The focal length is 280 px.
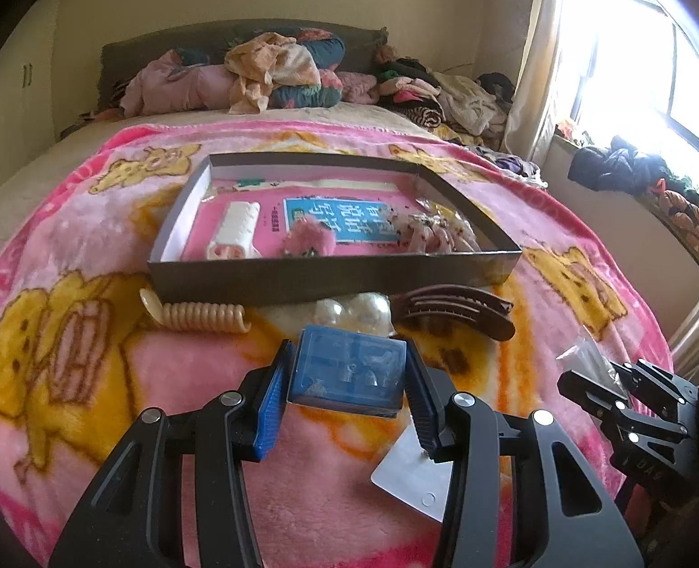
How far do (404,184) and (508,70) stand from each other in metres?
2.113

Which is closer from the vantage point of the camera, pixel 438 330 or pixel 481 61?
pixel 438 330

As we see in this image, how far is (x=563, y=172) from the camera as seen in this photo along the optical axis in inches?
50.53

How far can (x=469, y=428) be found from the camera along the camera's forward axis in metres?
0.062

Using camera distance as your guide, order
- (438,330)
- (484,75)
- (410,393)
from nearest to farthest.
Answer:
(410,393) → (438,330) → (484,75)

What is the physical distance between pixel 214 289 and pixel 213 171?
0.227 meters

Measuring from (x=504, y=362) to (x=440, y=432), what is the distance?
14.4 cm

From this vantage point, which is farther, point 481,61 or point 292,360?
point 481,61

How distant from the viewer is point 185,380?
0.420ft

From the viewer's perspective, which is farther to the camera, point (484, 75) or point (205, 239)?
point (484, 75)

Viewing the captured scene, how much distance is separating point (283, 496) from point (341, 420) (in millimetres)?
51

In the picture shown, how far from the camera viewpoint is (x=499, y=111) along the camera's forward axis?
55.75 inches

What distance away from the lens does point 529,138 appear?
1355mm

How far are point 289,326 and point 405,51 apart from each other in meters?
2.454

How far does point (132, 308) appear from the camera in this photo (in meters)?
0.152

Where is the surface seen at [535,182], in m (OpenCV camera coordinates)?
(0.963, -0.520, 1.129)

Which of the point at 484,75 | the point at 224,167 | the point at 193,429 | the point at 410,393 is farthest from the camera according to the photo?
the point at 484,75

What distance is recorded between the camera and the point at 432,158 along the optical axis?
22.23 inches

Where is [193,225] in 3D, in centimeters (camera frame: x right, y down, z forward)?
(-15.1, -5.6, 23.4)

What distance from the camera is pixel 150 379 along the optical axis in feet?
0.398

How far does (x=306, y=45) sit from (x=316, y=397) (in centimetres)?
145.4

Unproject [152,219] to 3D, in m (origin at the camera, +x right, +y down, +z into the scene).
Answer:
(-0.205, -0.066, 0.230)

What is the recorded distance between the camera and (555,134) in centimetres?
128.5
